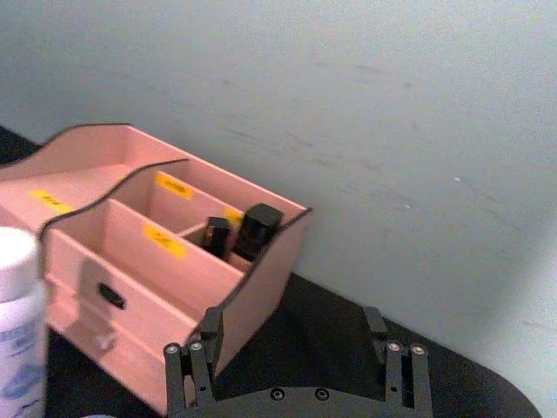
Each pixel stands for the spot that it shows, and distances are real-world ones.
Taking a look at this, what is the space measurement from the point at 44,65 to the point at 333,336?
63.8cm

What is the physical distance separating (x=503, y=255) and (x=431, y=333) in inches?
5.47

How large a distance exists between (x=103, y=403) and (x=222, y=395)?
3.65 inches

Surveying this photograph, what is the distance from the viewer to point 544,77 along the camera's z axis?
0.336m

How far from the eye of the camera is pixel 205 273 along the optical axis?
0.294 meters

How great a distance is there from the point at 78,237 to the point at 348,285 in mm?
339

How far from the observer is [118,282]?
10.24 inches

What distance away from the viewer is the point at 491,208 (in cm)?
38.6

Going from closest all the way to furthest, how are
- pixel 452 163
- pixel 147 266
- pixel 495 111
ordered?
pixel 147 266 < pixel 495 111 < pixel 452 163

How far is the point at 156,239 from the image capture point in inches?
12.25

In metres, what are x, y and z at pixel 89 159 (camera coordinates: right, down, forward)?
(-0.230, -0.061, 0.419)

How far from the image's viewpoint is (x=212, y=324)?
14.9 cm

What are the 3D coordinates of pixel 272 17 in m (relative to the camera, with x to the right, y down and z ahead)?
(-0.004, -0.235, 0.418)

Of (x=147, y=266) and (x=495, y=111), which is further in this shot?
(x=495, y=111)

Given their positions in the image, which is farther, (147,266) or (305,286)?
(305,286)

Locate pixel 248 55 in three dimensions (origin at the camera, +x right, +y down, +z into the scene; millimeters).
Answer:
(-36, -200, 443)

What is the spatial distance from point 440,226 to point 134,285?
0.344 meters

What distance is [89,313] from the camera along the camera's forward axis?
29.4cm

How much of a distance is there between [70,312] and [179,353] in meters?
0.238

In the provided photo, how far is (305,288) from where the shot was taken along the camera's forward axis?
46.9cm

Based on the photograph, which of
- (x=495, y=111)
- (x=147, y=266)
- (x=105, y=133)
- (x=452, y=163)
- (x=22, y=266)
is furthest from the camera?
(x=105, y=133)

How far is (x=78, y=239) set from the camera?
0.316 meters

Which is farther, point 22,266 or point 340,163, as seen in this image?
point 340,163
